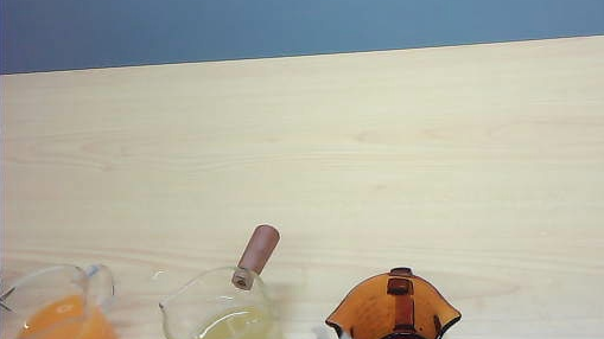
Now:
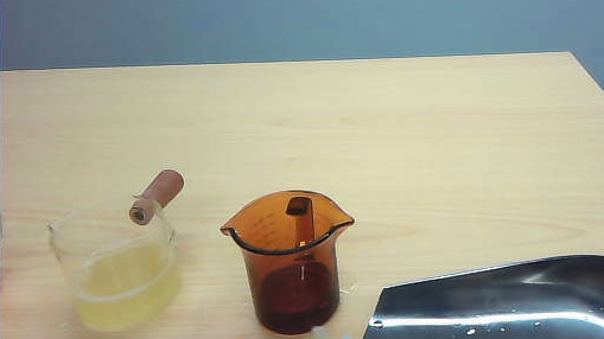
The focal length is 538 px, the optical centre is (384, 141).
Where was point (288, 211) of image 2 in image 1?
[389, 291]
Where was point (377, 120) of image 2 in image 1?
[464, 133]
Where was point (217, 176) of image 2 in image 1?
[307, 208]
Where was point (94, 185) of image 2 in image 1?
[191, 219]
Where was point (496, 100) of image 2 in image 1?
[593, 104]
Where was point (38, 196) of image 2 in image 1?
[141, 232]
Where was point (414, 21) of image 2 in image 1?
out of view
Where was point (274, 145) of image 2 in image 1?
[360, 167]
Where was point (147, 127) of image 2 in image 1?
[233, 143]
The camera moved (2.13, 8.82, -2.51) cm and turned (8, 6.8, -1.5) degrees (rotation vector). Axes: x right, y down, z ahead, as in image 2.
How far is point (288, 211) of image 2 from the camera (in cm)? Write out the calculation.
Match in image 1: (389, 291)
Lens distortion: small
Corrected for the turn = (389, 291) rotated by (-8, -6.8, 1.5) degrees = (318, 376)
Parallax in y = 376 - 211 = 165 px
Pixels from centre = 376 - 141 = 235 px
Depth = (focal length × move down - pixels from centre × move ahead) / parallax = (538 × 8.82 - 235 × (-2.51)) / 165 = (4745.16 - (-589.85)) / 165 = 5335.01 / 165 = 32.3 cm
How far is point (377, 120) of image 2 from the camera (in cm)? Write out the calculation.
Match in image 1: (464, 133)
Lens distortion: small
Corrected for the turn = (464, 133) rotated by (-8, -6.8, 1.5) degrees = (399, 210)
Parallax in y = 210 - 120 = 90 px
Pixels from centre = 210 - 141 = 69 px
Depth = (focal length × move down - pixels from centre × move ahead) / parallax = (538 × 8.82 - 69 × (-2.51)) / 90 = (4745.16 - (-173.19)) / 90 = 4918.35 / 90 = 54.6 cm
